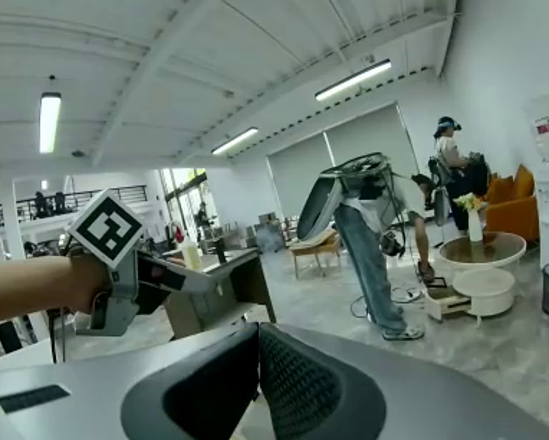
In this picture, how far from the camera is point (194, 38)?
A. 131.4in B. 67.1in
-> B.
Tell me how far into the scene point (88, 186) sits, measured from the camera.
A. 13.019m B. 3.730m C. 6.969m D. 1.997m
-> B.
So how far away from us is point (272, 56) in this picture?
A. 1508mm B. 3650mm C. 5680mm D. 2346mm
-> D.
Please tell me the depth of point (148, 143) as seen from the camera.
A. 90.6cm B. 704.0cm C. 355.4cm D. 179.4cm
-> C.
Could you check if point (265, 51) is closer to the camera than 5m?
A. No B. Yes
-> B.
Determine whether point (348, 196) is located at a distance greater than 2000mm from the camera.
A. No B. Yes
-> A.
